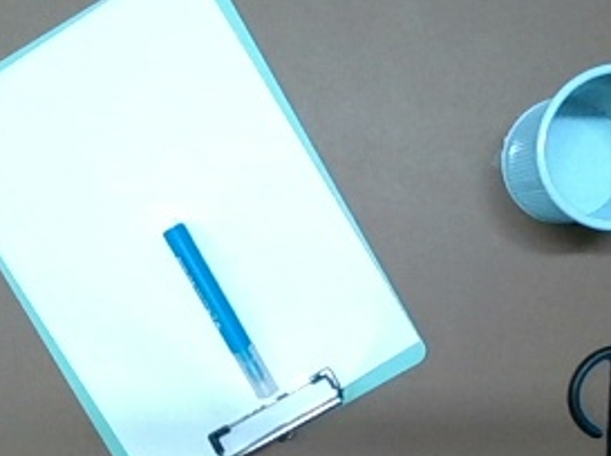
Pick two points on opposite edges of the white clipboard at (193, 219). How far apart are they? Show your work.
True span ≈ 22.1 cm
Opposite edges: (29, 317), (313, 149)
Apparent span = √((313 - 29)² + (317 - 149)²) = 330 px
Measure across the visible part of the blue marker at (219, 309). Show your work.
True span ≈ 12.9 cm
Opposite edges: (173, 229), (271, 397)
Apparent span = √((271 - 173)² + (397 - 229)²) = 194 px
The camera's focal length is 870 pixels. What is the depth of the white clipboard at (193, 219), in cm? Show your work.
Depth = focal length · true span / apparent span = 870 · 22.1 / 330 = 58.3 cm
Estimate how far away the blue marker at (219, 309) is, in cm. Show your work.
Depth = focal length · true span / apparent span = 870 · 12.9 / 194 = 57.9 cm
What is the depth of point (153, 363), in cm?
58.7
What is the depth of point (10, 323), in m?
0.587
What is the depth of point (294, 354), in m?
0.583
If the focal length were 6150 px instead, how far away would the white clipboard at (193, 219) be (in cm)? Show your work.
Depth = focal length · true span / apparent span = 6150 · 22.1 / 330 = 411.9 cm
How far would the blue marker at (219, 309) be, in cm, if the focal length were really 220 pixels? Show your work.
Depth = focal length · true span / apparent span = 220 · 12.9 / 194 = 14.6 cm
